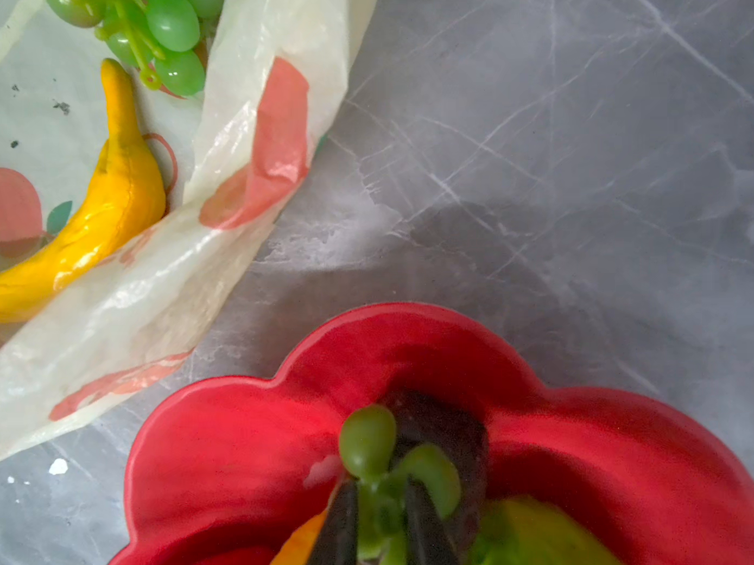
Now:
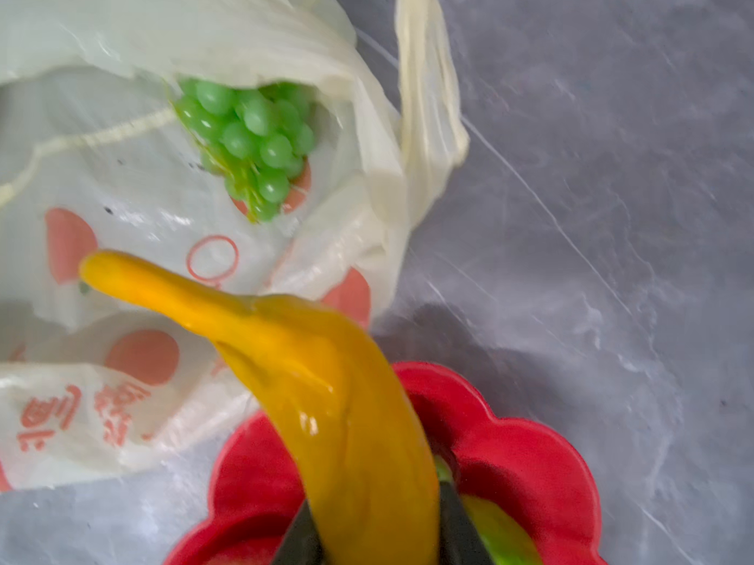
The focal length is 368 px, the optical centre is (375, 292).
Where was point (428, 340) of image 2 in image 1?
[438, 266]
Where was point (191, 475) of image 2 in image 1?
hidden
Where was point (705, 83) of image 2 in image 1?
out of view
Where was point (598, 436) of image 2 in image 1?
out of view
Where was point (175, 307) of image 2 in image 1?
moved
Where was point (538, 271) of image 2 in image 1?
[627, 119]
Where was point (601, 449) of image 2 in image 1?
out of view
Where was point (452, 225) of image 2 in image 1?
[462, 68]
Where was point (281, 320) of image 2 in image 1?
moved
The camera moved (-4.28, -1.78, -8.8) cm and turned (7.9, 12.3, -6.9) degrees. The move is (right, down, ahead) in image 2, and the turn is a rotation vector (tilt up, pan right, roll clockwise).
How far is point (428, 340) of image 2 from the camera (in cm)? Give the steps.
Same point in image 1: (438, 266)
Lens distortion: small
Without the rotation = (438, 266) rotated by (-7.9, -12.3, 6.9) degrees = (358, 320)
Parallax in x = 358 - 428 = -70 px
Pixels from centre = 358 - 375 = -17 px
Depth = (focal length · move right - pixels from centre · move ahead) / parallax = (368 · (-4.28) - (-17) · (-8.8)) / (-70) = (-1575.04 - 149.6) / (-70) = -1724.64 / (-70) = 24.6 cm
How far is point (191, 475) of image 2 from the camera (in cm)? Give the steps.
Same point in image 1: hidden, so can't triangulate
Depth by eye ≈ 23.9 cm
